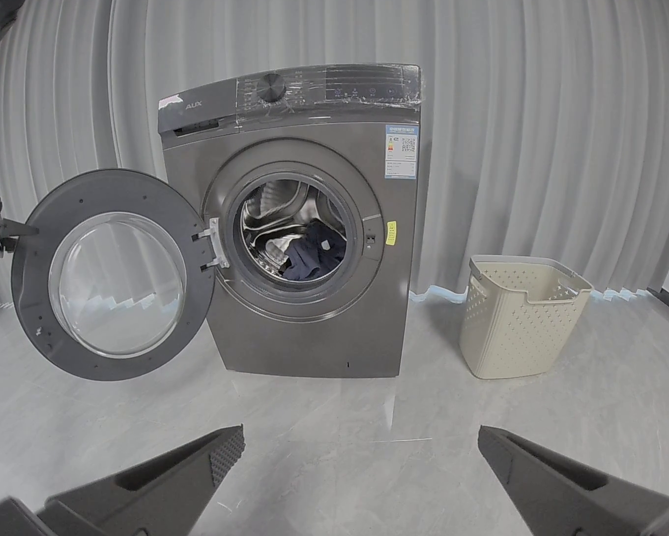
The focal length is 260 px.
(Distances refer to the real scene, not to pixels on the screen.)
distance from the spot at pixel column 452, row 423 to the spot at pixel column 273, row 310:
59.7 cm.
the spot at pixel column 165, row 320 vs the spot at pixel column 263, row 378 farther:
The spot at pixel column 263, row 378.
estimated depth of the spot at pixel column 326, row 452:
54.4 cm.
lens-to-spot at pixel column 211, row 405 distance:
68.6 cm.
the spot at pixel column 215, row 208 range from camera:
59.2 cm.
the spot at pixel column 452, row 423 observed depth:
58.0 cm.
